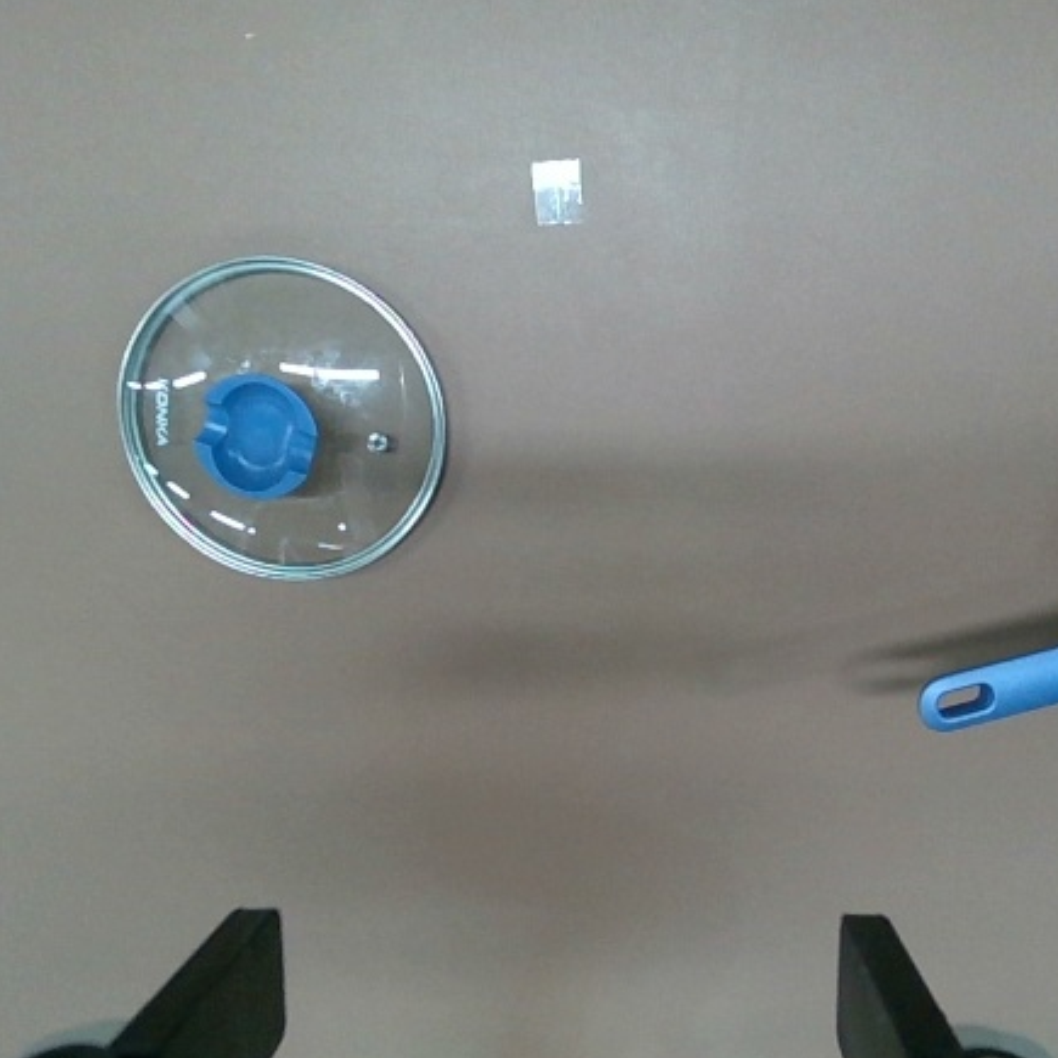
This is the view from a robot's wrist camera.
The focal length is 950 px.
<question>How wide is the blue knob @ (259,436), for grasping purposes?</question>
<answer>51 mm</answer>
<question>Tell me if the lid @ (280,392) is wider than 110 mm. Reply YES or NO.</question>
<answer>YES</answer>
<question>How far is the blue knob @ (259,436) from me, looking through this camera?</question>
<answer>456 mm</answer>
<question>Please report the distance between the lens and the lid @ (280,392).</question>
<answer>443 mm</answer>
